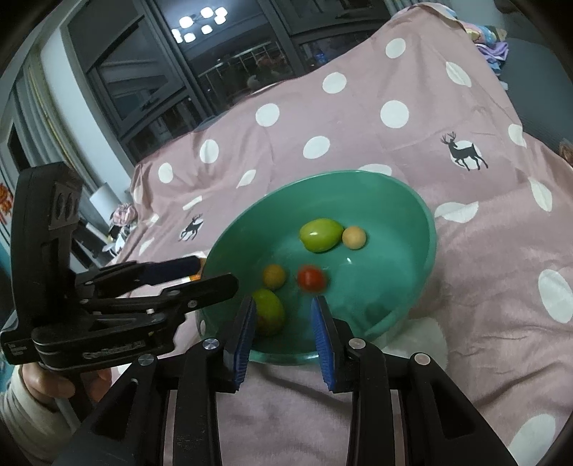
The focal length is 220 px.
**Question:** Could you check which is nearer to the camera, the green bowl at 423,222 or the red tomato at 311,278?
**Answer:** green bowl

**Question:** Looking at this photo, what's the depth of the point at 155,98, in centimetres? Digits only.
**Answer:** 95.0

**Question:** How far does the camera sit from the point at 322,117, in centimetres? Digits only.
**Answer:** 47.5

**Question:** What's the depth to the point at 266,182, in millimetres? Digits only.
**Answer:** 483

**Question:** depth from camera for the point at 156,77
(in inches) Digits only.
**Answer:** 34.1

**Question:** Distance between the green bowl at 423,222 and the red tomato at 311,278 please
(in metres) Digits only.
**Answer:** 0.118

